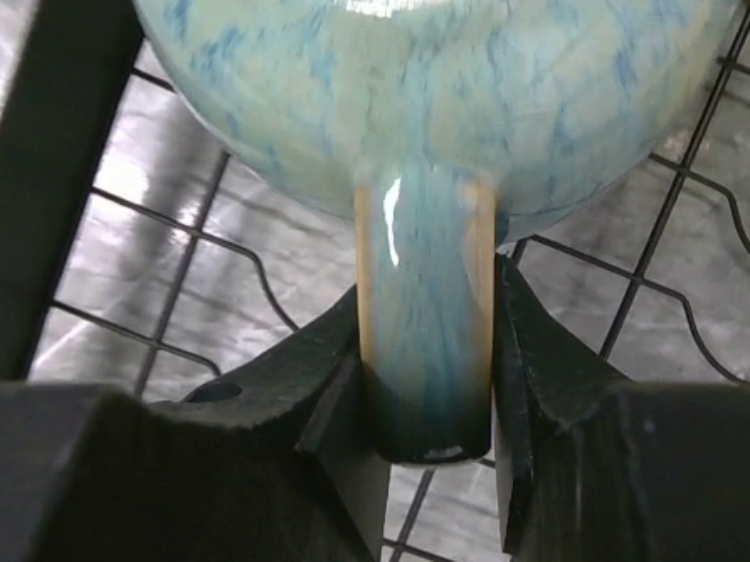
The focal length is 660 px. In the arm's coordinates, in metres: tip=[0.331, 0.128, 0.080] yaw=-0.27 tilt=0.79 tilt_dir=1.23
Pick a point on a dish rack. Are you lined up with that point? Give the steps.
Dish rack: pixel (76, 66)
Where the gripper would land if it went straight down: (444, 272)
Gap right in the image ~ -0.087 m
Gap up in the image ~ 0.047 m
Image right, in the arm's axes = (cos(yaw), sin(yaw)) = (cos(-0.27), sin(-0.27)) = (0.964, -0.267)
Image up, in the arm's axes = (-sin(yaw), cos(yaw)) = (0.267, 0.964)
Move = gap right * image right + gap up * image up = -0.087 * (0.964, -0.267) + 0.047 * (0.267, 0.964) = (-0.071, 0.069) m
New position = tip + move = (0.331, 0.128) + (-0.071, 0.069) = (0.260, 0.197) m
Distance to move = sqrt((-0.071)**2 + 0.069**2) = 0.099 m
Lined up (within 0.02 m)? 0.099 >= 0.02, so no
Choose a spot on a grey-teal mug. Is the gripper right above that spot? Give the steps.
Grey-teal mug: pixel (439, 7)
Where the gripper would land if it went straight down: (444, 272)
Gap right in the image ~ -0.001 m
Gap up in the image ~ 0.046 m
Image right, in the arm's axes = (cos(yaw), sin(yaw)) = (cos(-0.27), sin(-0.27)) = (0.964, -0.267)
Image up, in the arm's axes = (-sin(yaw), cos(yaw)) = (0.267, 0.964)
Move = gap right * image right + gap up * image up = -0.001 * (0.964, -0.267) + 0.046 * (0.267, 0.964) = (0.011, 0.045) m
New position = tip + move = (0.331, 0.128) + (0.011, 0.045) = (0.342, 0.173) m
Distance to move = sqrt(0.011**2 + 0.045**2) = 0.046 m
Lined up (within 0.02 m)? 0.046 >= 0.02, so no
